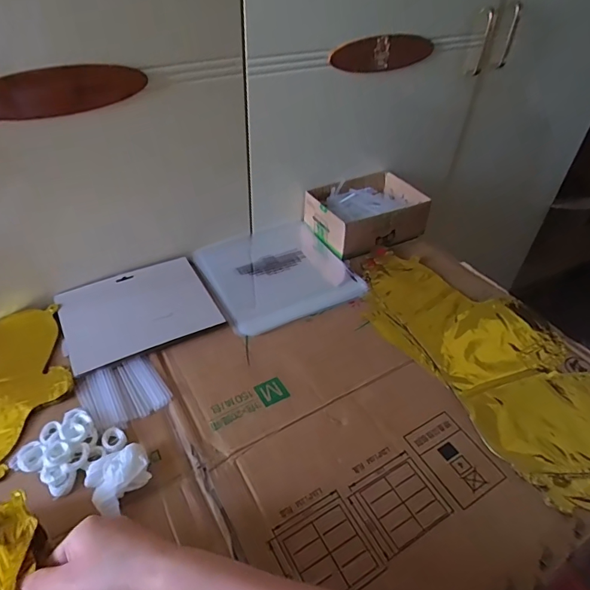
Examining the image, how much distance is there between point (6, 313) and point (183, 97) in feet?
1.300

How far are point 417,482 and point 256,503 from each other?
0.168 meters

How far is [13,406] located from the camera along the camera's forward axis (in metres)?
0.493

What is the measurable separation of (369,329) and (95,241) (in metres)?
0.446

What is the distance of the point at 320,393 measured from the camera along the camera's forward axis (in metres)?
0.521

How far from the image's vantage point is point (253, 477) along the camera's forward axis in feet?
1.451

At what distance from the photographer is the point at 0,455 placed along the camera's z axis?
0.450 metres

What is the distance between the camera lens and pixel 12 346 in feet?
1.841

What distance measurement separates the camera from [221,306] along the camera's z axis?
618 mm

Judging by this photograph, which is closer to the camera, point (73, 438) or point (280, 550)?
point (280, 550)

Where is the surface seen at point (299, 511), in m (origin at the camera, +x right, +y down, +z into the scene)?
(0.004, 0.211, 0.421)

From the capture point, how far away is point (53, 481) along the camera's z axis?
42.2cm

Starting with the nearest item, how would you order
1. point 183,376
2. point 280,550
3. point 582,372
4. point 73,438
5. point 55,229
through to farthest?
1. point 280,550
2. point 73,438
3. point 183,376
4. point 582,372
5. point 55,229

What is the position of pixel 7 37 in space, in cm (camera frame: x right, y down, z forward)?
(-61.4, -54.9, 92.3)

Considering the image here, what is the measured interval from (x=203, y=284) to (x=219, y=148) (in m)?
0.209

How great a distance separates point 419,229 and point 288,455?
1.623 feet

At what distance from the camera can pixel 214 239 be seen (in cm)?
71.8

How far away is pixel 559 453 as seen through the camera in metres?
0.491

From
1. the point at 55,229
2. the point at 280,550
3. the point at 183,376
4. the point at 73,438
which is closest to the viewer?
the point at 280,550

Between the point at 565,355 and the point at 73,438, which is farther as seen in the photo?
the point at 565,355

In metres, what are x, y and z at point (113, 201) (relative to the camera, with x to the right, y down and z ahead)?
(-0.286, -0.147, 0.680)

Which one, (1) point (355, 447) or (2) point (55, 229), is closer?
(1) point (355, 447)

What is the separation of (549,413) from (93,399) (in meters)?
0.538
